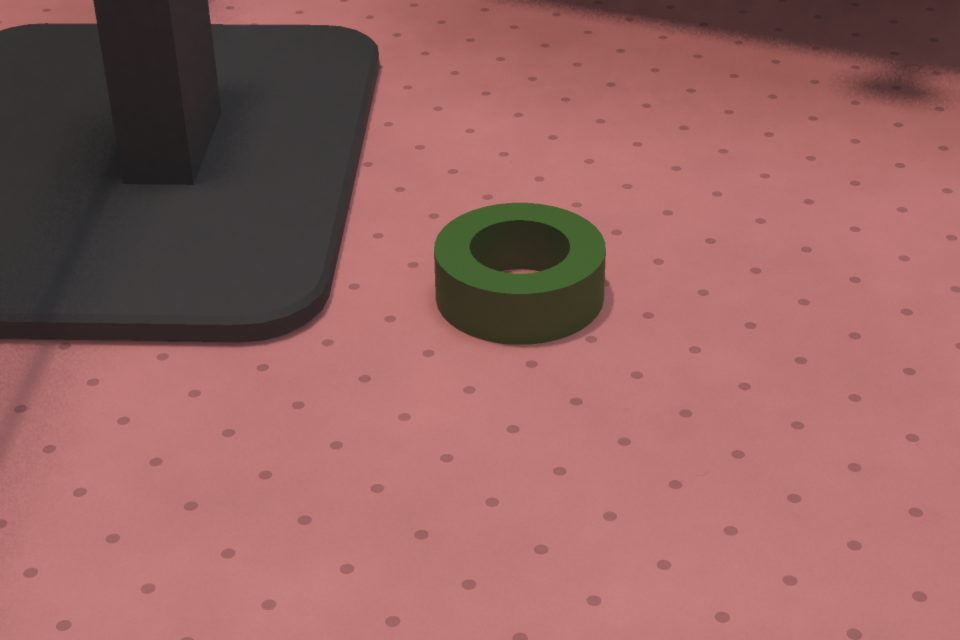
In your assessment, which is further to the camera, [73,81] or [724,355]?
[73,81]

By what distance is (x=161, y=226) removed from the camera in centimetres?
53.2

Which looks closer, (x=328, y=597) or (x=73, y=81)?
(x=328, y=597)

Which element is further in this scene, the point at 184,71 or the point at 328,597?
the point at 184,71

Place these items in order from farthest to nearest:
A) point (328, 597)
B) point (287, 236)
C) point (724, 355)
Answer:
1. point (287, 236)
2. point (724, 355)
3. point (328, 597)

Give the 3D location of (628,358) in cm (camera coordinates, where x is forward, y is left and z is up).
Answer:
(48.3, -4.5, -1.2)

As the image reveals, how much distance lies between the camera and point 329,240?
1.716 feet

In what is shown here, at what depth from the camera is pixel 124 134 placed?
0.545 meters

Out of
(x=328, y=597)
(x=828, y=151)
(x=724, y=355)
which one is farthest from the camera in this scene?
(x=828, y=151)

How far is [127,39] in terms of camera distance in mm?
524

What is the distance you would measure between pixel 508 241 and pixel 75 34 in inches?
9.69

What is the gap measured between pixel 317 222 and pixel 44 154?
115 mm

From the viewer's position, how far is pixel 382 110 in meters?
0.621

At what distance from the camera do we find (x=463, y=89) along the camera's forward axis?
0.636 meters

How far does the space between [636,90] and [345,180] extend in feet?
0.460

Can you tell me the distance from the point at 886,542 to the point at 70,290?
261mm

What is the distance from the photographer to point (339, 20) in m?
0.693

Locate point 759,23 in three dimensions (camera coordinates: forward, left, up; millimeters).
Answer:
(684, -121, 128)

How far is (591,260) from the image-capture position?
0.494 m

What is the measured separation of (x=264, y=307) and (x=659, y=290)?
0.128m

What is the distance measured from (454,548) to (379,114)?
0.250 m

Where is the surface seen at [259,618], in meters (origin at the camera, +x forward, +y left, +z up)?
(0.395, 0.055, -0.075)

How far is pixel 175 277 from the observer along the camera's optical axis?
0.506 m
